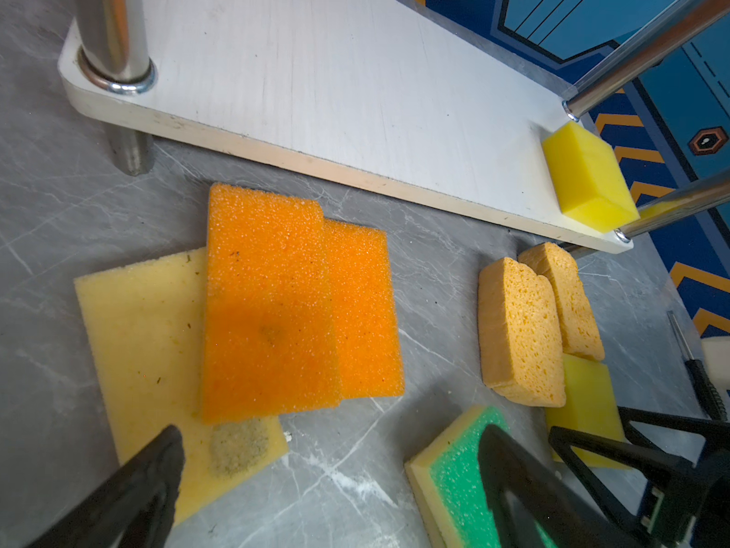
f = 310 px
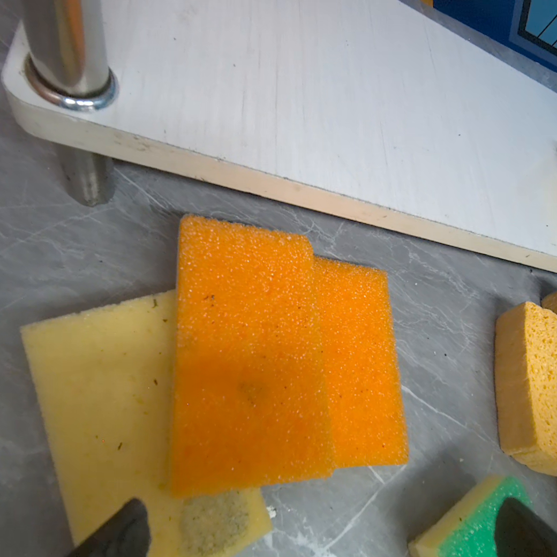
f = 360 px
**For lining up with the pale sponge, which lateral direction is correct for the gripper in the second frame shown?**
left

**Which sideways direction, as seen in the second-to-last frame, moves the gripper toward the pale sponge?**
left

